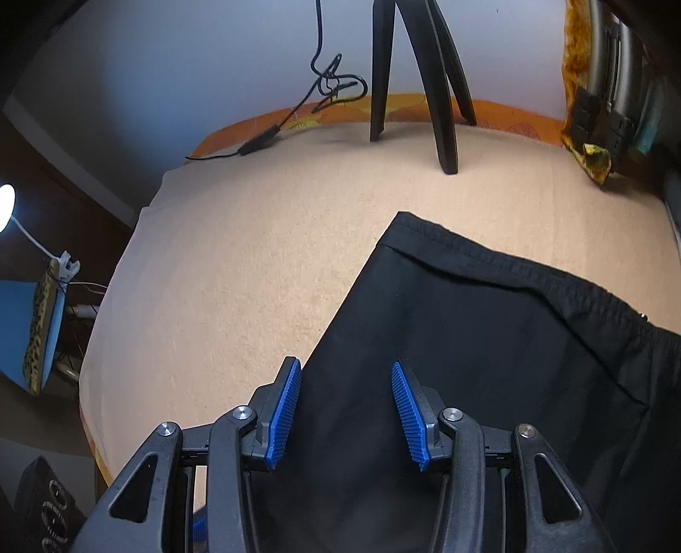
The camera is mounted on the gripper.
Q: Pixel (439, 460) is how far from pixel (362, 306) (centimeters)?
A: 10.5
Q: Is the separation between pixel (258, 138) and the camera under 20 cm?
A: no
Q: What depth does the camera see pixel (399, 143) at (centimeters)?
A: 22.8
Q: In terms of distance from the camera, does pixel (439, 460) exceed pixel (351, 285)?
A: no
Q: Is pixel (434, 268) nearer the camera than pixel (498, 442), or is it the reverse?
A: pixel (498, 442)
